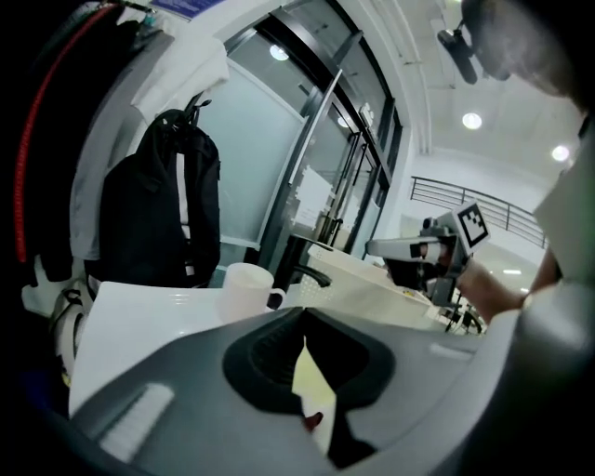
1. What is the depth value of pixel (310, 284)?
Its depth is about 313 millimeters.
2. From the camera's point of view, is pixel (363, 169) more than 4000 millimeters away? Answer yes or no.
no
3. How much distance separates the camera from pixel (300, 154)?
It's 1027 millimeters away.
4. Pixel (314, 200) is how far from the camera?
Around 1408 millimeters.
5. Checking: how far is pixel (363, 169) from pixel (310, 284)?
Best guess: 2054 millimeters.
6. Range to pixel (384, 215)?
It's 2540 millimeters away.
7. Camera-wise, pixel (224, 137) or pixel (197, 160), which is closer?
Pixel (197, 160) is closest.
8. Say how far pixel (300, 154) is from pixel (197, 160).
I get 885 millimeters.
